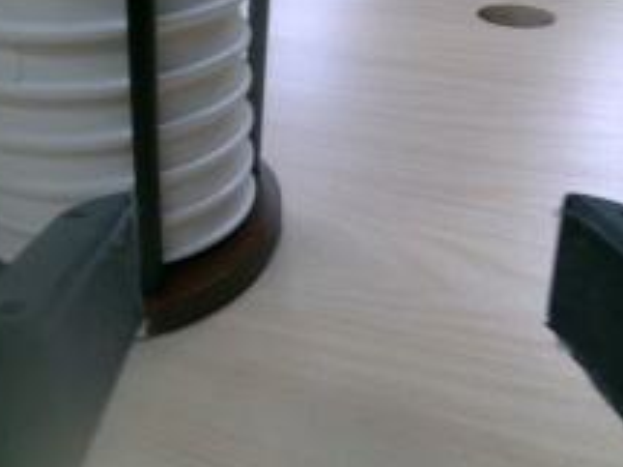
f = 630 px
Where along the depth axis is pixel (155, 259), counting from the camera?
about 0.168 metres
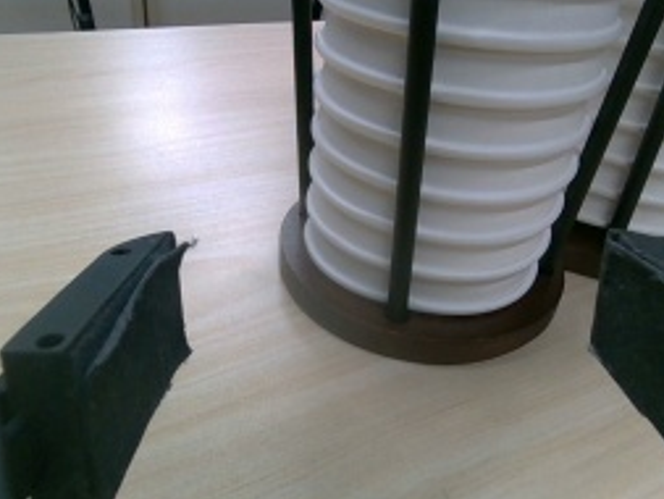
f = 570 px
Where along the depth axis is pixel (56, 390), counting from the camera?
about 0.065 metres
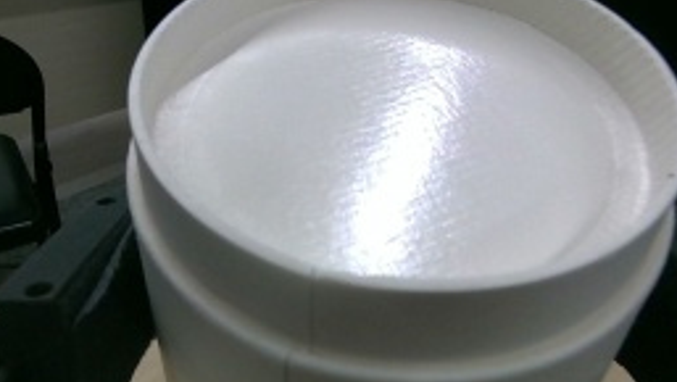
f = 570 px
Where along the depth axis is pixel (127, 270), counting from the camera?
about 0.080 metres
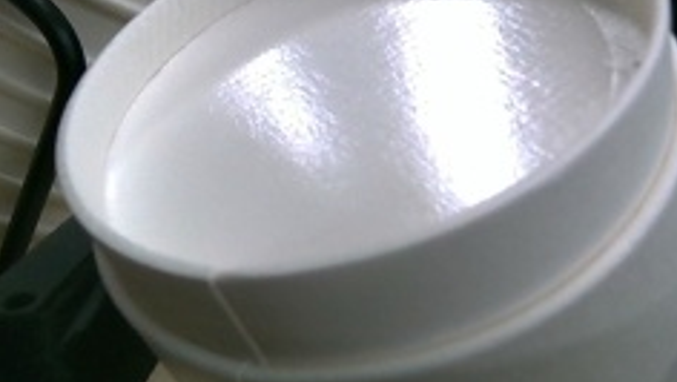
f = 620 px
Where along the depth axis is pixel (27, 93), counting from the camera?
about 0.158 metres
